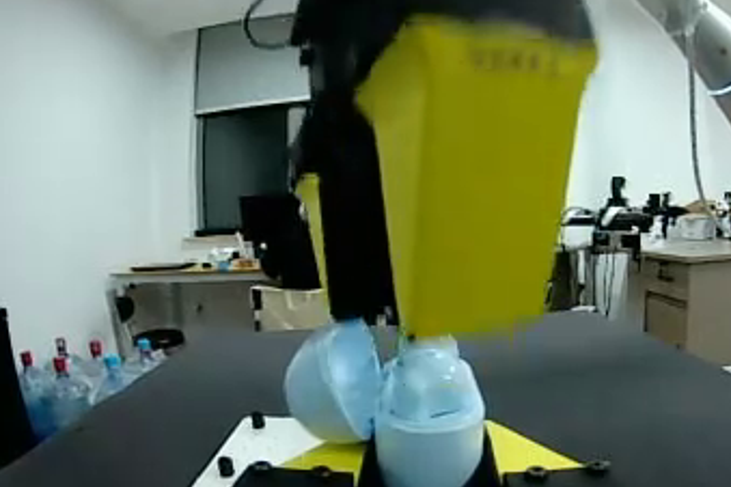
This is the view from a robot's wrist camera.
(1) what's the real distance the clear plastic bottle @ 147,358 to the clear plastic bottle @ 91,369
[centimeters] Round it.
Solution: I get 26 cm.
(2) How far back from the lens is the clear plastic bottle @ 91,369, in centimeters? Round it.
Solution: 139 cm from the camera.
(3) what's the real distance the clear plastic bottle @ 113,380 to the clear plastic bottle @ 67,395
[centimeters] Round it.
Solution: Looks like 21 cm.
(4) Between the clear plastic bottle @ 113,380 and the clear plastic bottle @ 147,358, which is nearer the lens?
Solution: The clear plastic bottle @ 113,380 is in front.
